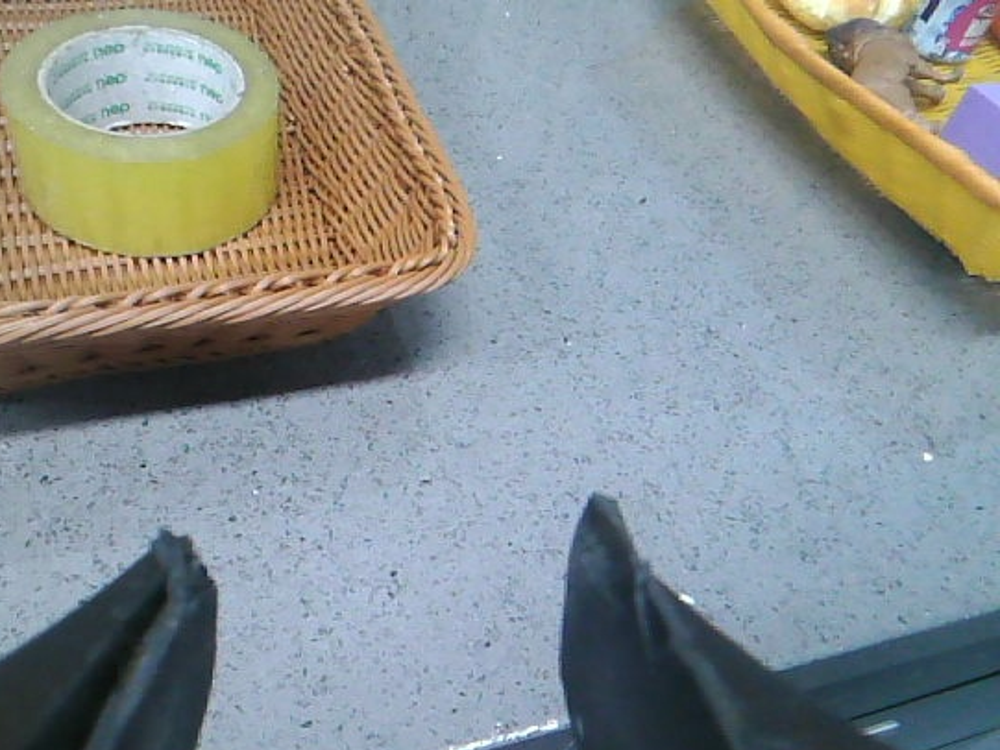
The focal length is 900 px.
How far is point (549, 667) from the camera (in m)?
0.299
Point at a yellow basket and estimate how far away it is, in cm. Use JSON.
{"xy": [923, 174], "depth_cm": 42.0}
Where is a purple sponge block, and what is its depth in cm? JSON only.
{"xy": [973, 128], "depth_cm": 43.4}
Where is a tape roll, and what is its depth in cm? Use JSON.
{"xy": [172, 189], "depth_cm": 35.5}
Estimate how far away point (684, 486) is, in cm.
35.3
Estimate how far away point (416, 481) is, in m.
0.341
